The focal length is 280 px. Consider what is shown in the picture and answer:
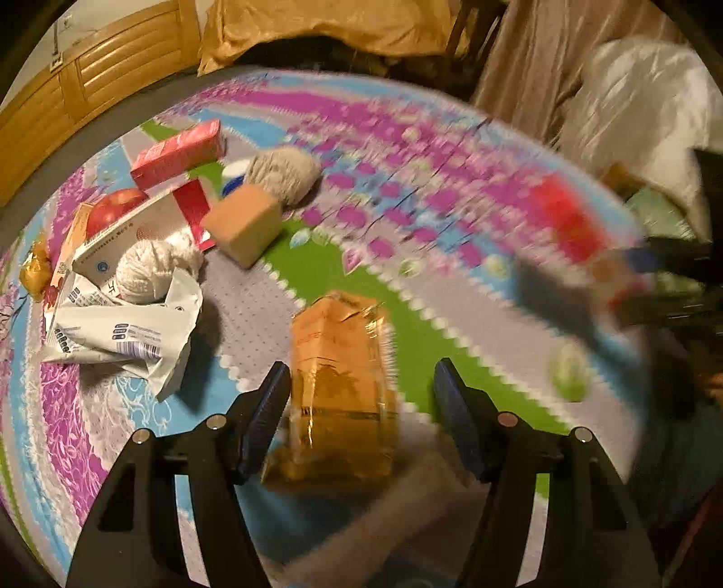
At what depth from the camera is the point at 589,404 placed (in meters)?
0.122

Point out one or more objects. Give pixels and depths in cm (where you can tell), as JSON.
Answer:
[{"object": "crumpled golden cigarette pack", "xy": [343, 376], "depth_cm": 11.2}, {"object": "bedspread", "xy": [452, 326], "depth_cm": 15.4}, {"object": "red apple", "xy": [112, 206]}, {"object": "tan block", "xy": [241, 224], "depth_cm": 15.4}, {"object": "crumpled white wrapper", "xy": [126, 335]}, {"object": "red carton", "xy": [178, 152], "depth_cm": 24.5}]

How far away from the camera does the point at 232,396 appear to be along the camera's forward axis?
0.427 ft

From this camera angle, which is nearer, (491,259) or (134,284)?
(134,284)

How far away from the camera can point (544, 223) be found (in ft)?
0.692

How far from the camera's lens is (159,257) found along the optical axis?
13.8 centimetres

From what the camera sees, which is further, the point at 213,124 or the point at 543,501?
the point at 213,124

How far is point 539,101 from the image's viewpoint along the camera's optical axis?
0.823 metres

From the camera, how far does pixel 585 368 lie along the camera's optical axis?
135mm

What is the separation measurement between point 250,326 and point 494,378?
0.142m

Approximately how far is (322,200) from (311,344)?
13.3cm

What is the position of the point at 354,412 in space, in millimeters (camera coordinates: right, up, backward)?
(-4, -46, -105)

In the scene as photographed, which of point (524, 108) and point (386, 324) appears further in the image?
point (524, 108)

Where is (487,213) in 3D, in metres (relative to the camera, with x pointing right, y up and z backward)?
(0.106, 0.073, -0.212)

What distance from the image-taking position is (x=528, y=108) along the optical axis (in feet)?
2.873

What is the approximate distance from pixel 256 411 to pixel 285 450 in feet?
0.095

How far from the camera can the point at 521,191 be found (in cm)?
23.6

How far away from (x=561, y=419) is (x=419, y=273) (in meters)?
0.129
